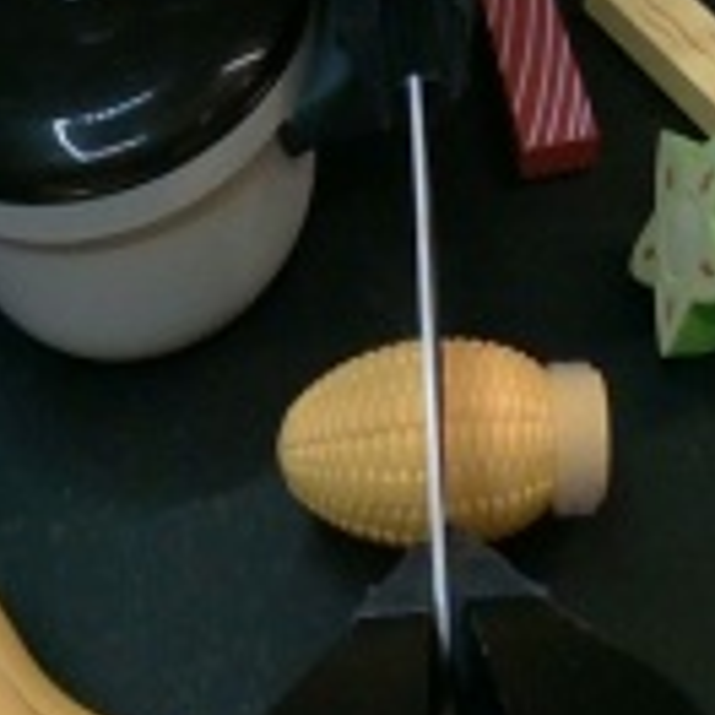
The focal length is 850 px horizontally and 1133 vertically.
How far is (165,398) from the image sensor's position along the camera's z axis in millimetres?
231

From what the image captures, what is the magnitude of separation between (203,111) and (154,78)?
1.1cm

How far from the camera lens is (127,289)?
20.8cm

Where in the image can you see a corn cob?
(446, 441)

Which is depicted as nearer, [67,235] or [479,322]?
[67,235]

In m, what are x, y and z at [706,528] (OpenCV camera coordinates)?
(0.086, 0.031, 0.202)

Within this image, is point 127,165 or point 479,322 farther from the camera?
point 479,322

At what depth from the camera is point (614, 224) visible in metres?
0.25

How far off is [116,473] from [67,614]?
0.03 meters

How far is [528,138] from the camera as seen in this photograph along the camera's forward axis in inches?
9.94

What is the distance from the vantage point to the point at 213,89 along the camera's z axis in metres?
0.19

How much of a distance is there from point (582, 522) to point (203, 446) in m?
0.10

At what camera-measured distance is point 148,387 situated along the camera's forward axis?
0.23 meters

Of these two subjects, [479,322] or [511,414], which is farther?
[479,322]

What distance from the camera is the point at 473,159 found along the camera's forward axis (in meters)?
0.27

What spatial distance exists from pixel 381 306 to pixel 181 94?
2.91 inches

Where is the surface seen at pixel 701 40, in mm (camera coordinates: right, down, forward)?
(109, -75, 268)

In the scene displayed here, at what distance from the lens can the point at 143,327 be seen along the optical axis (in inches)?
8.52
